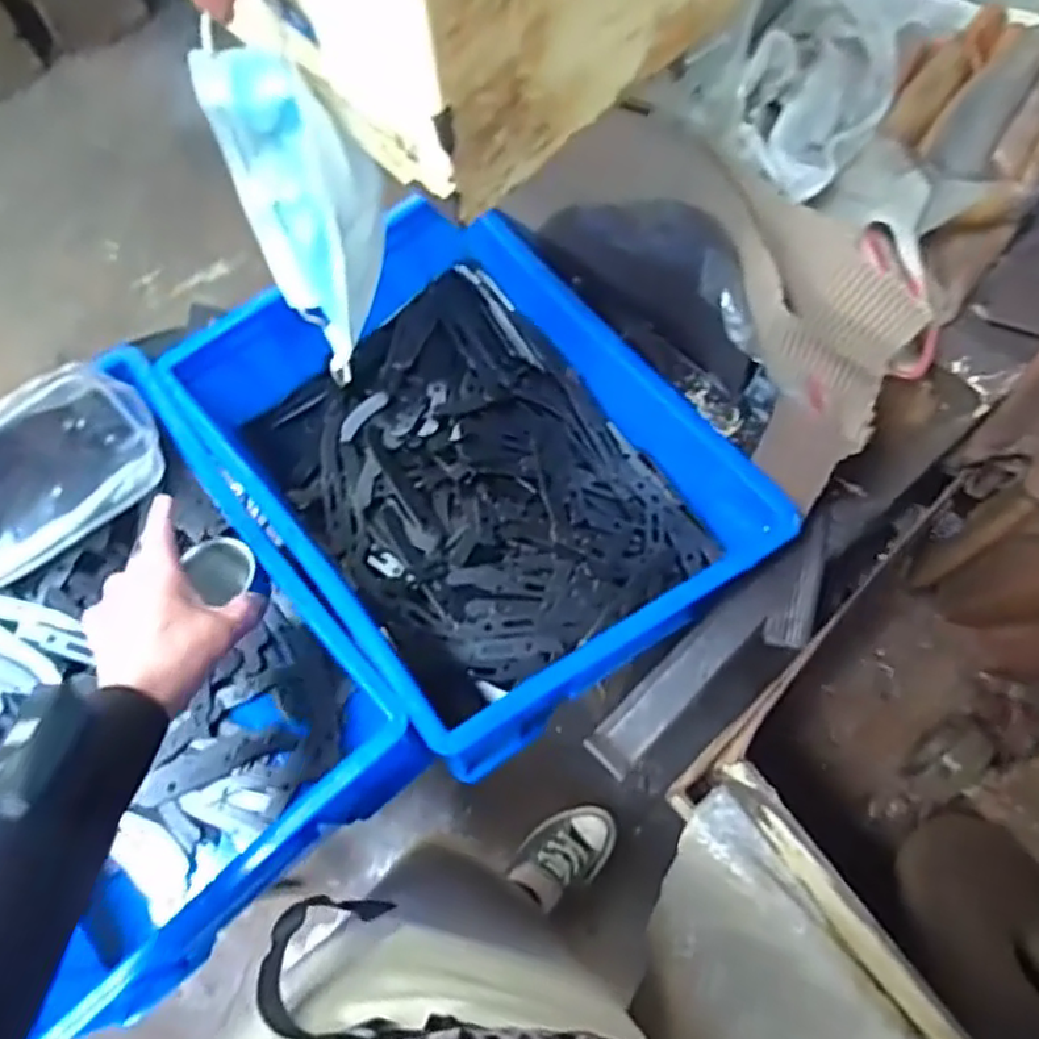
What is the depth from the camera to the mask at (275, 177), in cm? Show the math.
Opposite edges: (201, 16), (351, 354)
Actual size across the line of sight ≈ 19.2 cm
Size in pixels = √((351 − 201)² + (354 − 16)²) = 370 px
Focal length ≈ 840 px
Distance from the camera = focal length × actual size / size in pixels = 840 × 19.2 / 370 = 43.6 cm
